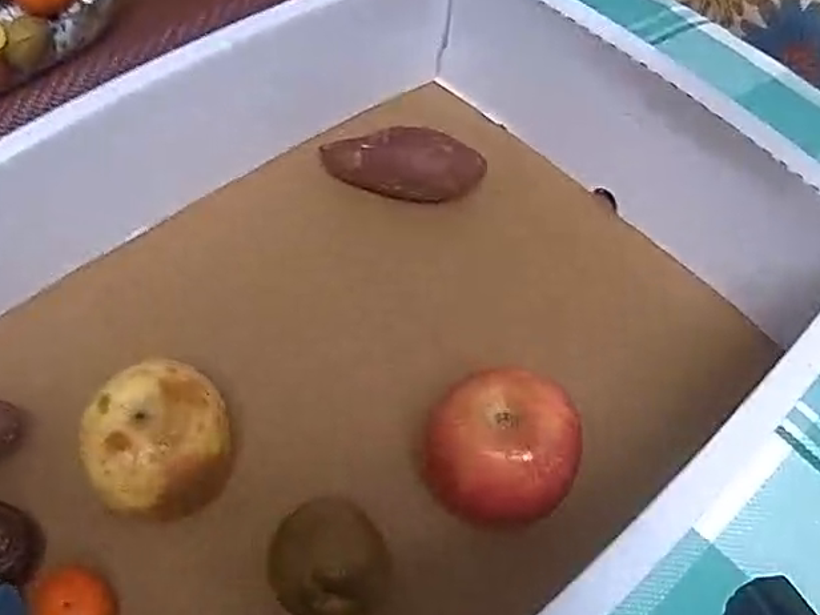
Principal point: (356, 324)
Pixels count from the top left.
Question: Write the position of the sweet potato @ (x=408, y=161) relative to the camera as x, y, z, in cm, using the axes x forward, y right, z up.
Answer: (43.5, 2.0, 10.1)

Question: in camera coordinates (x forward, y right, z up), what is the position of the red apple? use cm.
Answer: (31.8, 5.2, -3.3)

